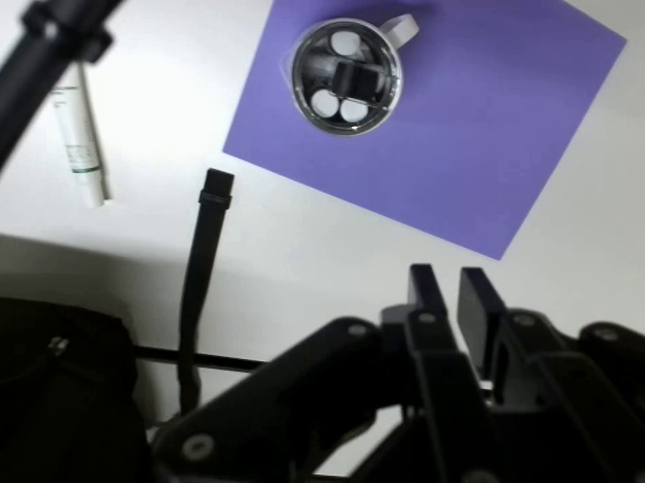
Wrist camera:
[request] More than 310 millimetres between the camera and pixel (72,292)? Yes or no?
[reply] Yes.
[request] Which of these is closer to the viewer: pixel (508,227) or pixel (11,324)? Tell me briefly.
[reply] Pixel (11,324), I think.
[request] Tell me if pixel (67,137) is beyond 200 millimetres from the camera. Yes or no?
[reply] Yes.
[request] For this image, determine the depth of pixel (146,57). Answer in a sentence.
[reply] It's roughly 448 millimetres from the lens.
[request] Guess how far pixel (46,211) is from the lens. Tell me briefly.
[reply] 499 millimetres, roughly.
